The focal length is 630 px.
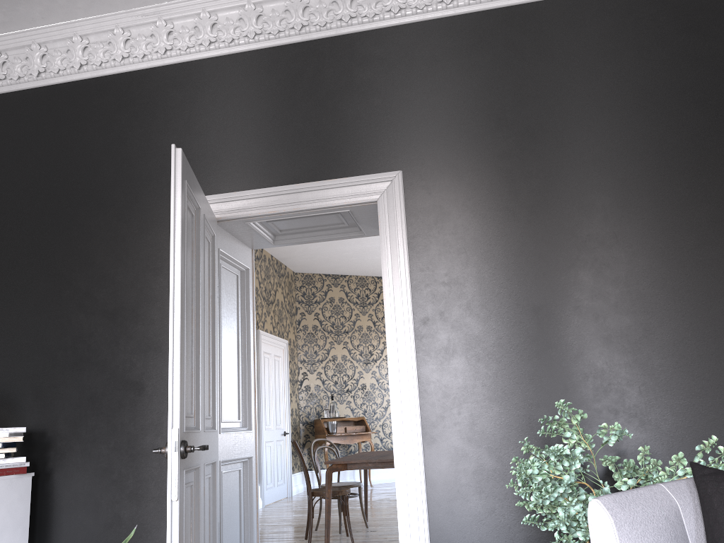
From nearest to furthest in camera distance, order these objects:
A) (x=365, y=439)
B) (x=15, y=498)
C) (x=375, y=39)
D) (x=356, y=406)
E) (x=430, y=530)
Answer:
(x=430, y=530) < (x=15, y=498) < (x=375, y=39) < (x=365, y=439) < (x=356, y=406)

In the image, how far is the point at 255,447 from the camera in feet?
14.2

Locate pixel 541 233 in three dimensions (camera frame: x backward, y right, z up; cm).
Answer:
(-355, 102, 28)

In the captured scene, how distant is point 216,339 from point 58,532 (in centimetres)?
149

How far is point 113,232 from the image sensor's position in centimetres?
410

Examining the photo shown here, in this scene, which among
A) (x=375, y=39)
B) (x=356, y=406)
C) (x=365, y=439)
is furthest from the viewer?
(x=356, y=406)

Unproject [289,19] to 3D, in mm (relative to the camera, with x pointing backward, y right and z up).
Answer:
(-4119, -476, 1738)

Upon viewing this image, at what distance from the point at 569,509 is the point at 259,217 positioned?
8.21ft

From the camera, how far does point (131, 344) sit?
3.90 metres

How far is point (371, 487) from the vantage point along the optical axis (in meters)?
10.8

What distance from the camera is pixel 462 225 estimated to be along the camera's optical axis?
365 centimetres

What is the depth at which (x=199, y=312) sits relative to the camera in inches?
127

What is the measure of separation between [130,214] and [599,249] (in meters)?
2.91

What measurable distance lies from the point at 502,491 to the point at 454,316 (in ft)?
3.16

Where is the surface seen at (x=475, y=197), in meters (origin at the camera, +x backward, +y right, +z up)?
(-3.67, 0.66, 0.51)

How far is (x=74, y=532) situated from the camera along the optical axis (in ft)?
12.2

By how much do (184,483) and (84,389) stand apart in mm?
1562

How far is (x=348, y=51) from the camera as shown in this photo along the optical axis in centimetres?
403

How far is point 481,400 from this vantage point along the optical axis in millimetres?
3423

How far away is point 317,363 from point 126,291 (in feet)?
25.1

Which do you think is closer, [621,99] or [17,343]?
[621,99]

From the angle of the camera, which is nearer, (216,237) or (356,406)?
(216,237)
